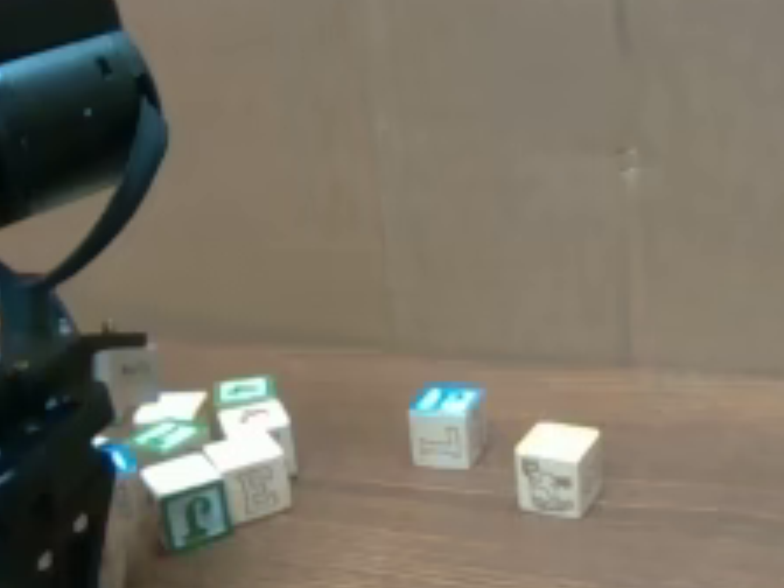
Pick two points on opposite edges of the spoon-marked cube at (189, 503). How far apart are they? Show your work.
Actual size ≈ 3.9 cm
Endpoints: (175, 460), (203, 543)
Size in pixels = √((203 - 175)² + (543 - 460)²) = 88 px
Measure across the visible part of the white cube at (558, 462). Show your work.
Actual size ≈ 4.0 cm
Endpoints: (558, 425), (558, 516)
Size in pixels = 516 - 425 = 91 px
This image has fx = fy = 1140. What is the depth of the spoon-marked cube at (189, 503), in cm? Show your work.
Distance = focal length · actual size / size in pixels = 1140 · 3.9 / 88 = 50.5 cm
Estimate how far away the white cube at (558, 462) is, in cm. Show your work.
Distance = focal length · actual size / size in pixels = 1140 · 4.0 / 91 = 50.1 cm
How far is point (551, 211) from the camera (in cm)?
63.1
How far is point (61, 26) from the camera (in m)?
0.336
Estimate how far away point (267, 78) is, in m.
0.660
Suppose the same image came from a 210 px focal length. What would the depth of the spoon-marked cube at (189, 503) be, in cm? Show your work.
Distance = focal length · actual size / size in pixels = 210 · 3.9 / 88 = 9.3 cm
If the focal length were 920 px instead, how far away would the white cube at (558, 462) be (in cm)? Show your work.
Distance = focal length · actual size / size in pixels = 920 · 4.0 / 91 = 40.4 cm
